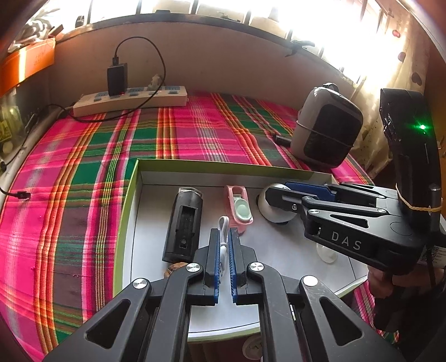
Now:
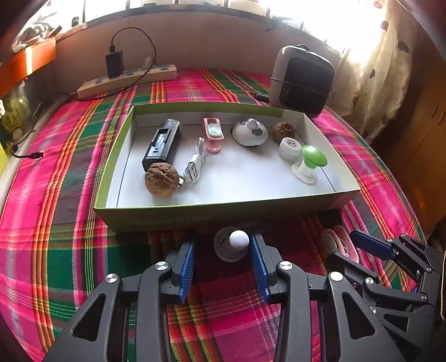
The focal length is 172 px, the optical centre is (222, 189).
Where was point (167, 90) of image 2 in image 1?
[176, 123]
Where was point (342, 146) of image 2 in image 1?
hidden
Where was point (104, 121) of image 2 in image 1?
[100, 162]
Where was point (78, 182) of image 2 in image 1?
[75, 256]
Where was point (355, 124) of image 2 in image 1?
[361, 158]
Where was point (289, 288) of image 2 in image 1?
on the gripper
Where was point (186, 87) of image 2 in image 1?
[198, 120]
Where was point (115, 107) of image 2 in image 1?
[114, 140]
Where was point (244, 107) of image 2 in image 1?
[272, 170]
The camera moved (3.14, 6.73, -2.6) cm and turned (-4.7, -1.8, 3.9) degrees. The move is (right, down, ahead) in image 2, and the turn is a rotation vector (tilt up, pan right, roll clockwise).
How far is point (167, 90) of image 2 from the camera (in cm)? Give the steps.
In image 1: (176, 123)
Lens distortion: too large to triangulate
Depth by eye ~ 28.4 cm
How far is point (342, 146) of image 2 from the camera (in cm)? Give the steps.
In image 1: hidden, so can't triangulate
Depth by eye ~ 26.2 cm
